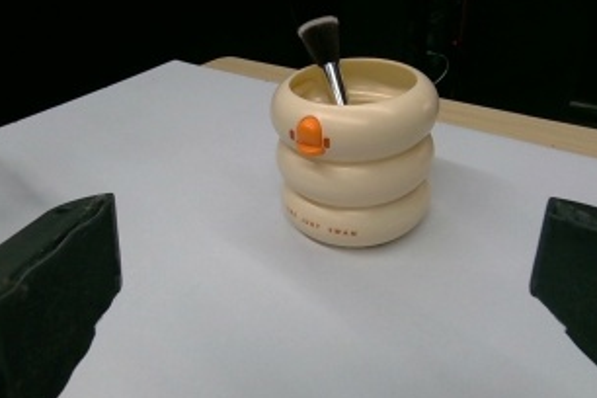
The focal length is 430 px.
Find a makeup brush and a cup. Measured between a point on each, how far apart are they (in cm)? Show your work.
Makeup brush: pixel (318, 34), depth ~ 27.6 cm
Cup: pixel (356, 149), depth ~ 23.0 cm
Gap across the image ~ 8.0 cm
Depth gap = 27.6 - 23.0 = 4.6 cm
Total distance = sqrt(gap across the image**2 + depth gap**2) = sqrt(8.0**2 + 4.6**2) = 9.2 cm
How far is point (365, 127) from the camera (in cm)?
22.4
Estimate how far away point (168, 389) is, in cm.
20.8
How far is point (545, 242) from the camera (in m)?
0.08
